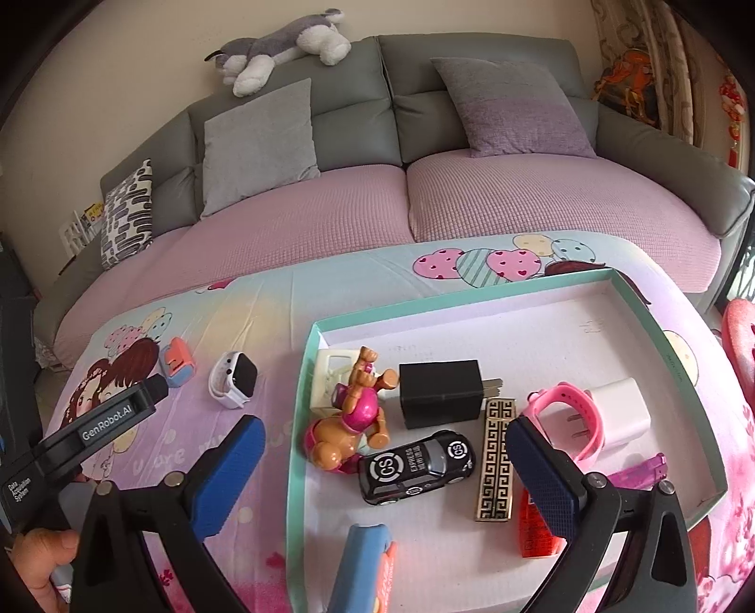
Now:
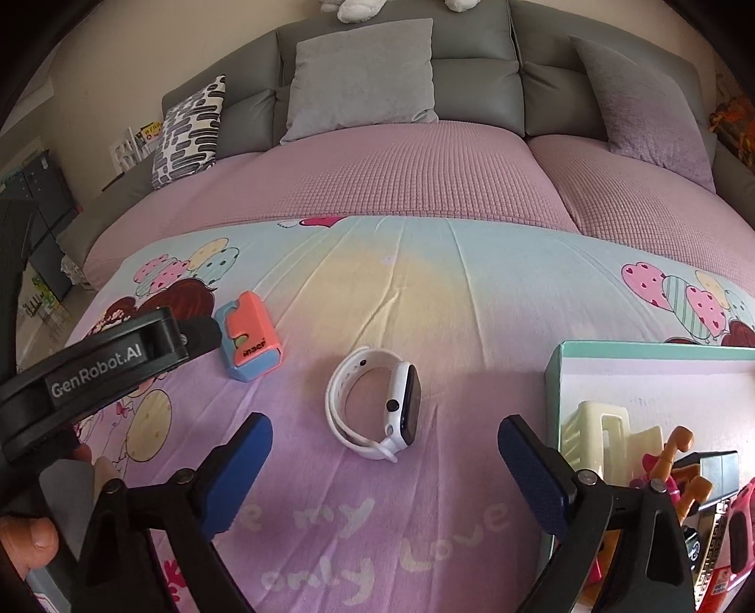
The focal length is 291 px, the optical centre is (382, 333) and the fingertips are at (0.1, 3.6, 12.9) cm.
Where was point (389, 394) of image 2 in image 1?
[229, 369]
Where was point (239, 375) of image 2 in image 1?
[172, 383]
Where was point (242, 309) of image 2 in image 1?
[172, 347]
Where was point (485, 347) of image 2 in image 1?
[293, 340]
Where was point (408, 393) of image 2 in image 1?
[237, 365]
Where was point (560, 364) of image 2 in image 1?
[317, 337]
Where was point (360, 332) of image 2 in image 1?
[231, 347]
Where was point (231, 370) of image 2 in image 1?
[168, 380]
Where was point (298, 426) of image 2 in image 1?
[201, 401]
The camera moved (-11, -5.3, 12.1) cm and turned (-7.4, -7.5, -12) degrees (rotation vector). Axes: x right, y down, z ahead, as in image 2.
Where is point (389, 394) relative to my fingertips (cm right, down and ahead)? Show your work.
Same point in image 1: (229, 369)
Lens distortion: too large to triangulate
Depth by eye ≈ 13.0 cm
Right of the camera = (x − centre x) × depth ÷ focal length = (389 − 382) × 13.0 ÷ 291 = 0.3 cm
Down from the camera = (y − centre y) × depth ÷ focal length = (394 − 333) × 13.0 ÷ 291 = 2.7 cm
Offset = (right, down, depth) − fingertips = (0.3, 2.7, 13.0) − (0.1, 3.6, 12.9) = (0.2, -0.9, 0.1) cm
Is that point where the fingertips would close? yes
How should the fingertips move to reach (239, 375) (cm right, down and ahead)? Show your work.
Same point in image 1: (172, 383)
Lens distortion: noticeable, but triangulation still works here
With the camera's turn undone = (172, 383) rotated by (7.4, 7.5, 12) degrees = (224, 306)
Parallax in y = 306 − 375 = -69 px
Pixels from centre = 306 − 333 = -27 px
Depth = (focal length × move down − pixels from centre × move ahead) ÷ parallax = (291 × (-5.3) − (-27) × 12.1) ÷ (-69) = (-1542.3 − (-326.7)) ÷ (-69) = -1215.6 ÷ (-69) = 17.6 cm
Right of the camera ≈ -9.6 cm
Down from the camera ≈ 2.8 cm
Offset = (right, down, depth) − fingertips = (-9.6, 2.8, 17.6) − (0.1, 3.6, 12.9) = (-9.7, -0.8, 4.7) cm
Is that point where the fingertips would close? no
